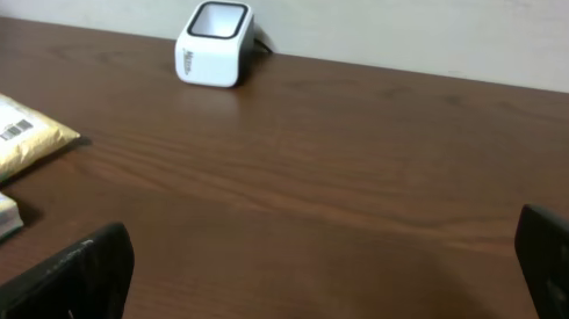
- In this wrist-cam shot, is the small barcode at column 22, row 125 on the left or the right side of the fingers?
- Left
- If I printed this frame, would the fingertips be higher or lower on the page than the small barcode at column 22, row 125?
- Lower
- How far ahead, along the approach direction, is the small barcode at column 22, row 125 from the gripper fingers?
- Roughly 23.8 centimetres
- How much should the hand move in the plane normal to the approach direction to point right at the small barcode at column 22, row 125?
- Left: 27.5 centimetres / down: 8.6 centimetres
